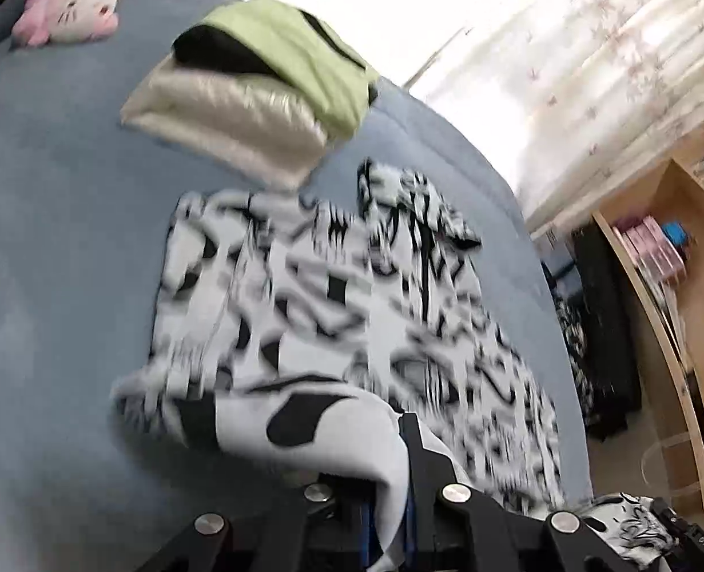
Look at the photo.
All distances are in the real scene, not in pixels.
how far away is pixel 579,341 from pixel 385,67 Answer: 118.3 cm
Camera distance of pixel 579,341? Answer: 101.1 cm
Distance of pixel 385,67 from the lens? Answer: 110.1 cm
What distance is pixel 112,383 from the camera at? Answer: 22.0 cm
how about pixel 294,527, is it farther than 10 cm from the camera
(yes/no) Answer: no
